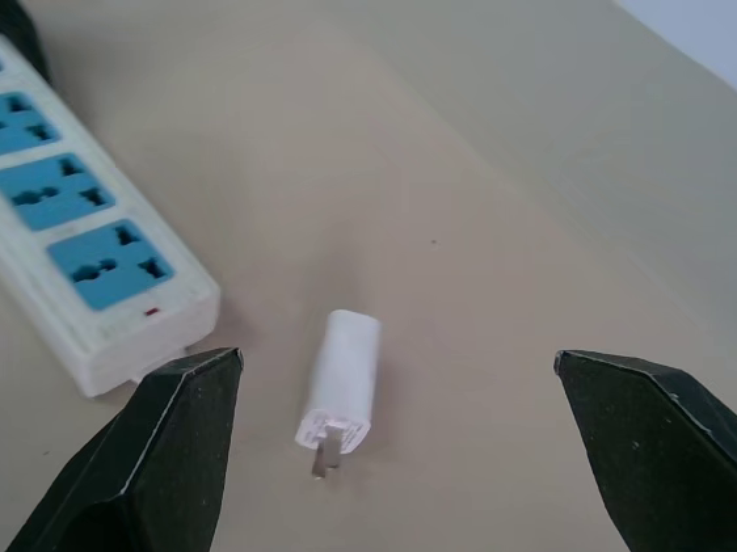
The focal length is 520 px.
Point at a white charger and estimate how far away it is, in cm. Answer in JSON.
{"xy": [340, 375], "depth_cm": 19.8}
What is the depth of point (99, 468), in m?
0.06
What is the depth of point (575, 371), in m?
0.10
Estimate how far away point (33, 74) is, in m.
0.23
